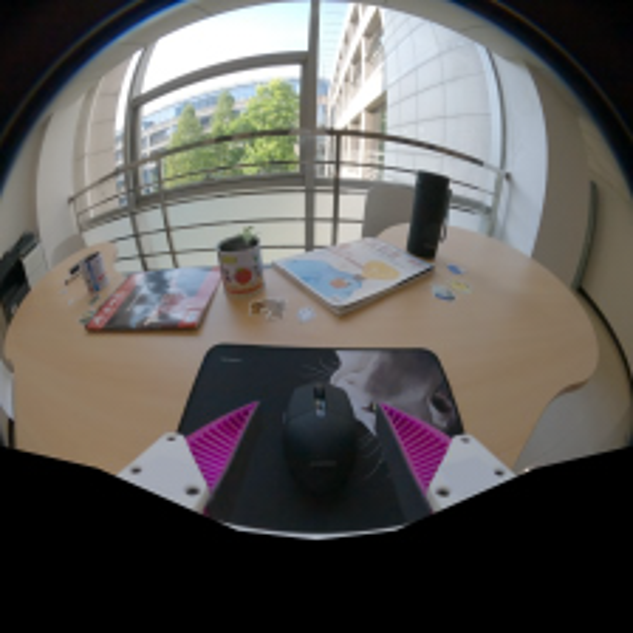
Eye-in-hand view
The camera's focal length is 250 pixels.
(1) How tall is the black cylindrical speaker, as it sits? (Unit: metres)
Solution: 0.193
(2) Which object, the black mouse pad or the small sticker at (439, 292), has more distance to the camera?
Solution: small sticker
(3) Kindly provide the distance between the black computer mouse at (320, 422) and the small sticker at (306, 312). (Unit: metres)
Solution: 0.210
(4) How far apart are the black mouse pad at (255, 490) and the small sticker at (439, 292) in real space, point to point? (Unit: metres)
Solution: 0.433
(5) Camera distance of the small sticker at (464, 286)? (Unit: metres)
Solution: 0.452
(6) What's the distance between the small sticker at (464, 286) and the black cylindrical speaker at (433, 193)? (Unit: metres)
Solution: 0.218
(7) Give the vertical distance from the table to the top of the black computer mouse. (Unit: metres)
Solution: 0.045
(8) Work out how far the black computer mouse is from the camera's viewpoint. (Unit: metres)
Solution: 0.183
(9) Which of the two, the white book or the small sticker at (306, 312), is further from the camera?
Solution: white book
